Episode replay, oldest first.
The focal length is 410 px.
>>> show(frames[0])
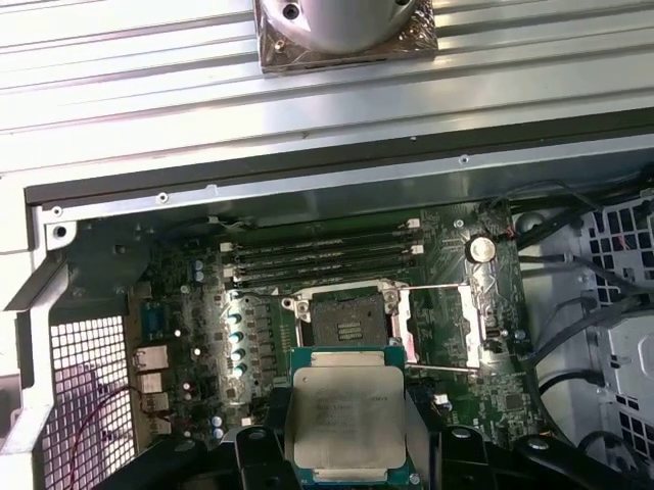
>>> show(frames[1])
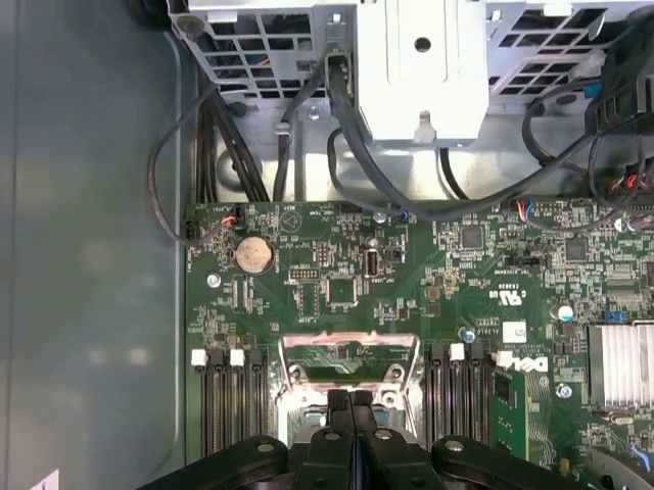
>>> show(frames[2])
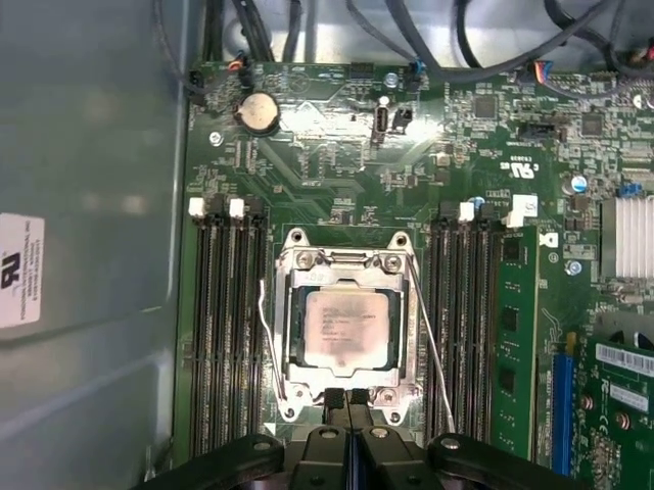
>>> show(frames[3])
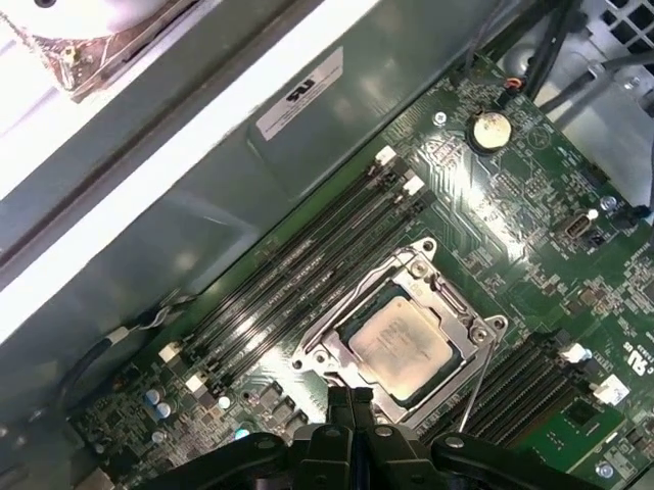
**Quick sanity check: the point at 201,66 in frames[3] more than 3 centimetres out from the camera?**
Yep.

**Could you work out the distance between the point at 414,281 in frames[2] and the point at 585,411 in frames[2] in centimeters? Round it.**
Roughly 10 centimetres.

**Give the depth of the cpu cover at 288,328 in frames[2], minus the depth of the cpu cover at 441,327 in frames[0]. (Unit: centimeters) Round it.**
-11 centimetres.

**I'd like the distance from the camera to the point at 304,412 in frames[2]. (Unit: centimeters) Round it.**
Roughly 21 centimetres.

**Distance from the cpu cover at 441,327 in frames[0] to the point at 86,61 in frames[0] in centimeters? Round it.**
Roughly 40 centimetres.

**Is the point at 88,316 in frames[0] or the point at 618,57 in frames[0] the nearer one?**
The point at 88,316 in frames[0].

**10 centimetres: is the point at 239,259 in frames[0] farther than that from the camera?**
Yep.

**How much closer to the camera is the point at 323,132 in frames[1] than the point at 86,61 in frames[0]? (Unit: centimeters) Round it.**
13 centimetres.

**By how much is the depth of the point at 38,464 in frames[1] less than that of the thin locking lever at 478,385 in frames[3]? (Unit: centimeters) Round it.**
9 centimetres.

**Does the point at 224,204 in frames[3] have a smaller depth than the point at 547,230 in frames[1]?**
Yep.

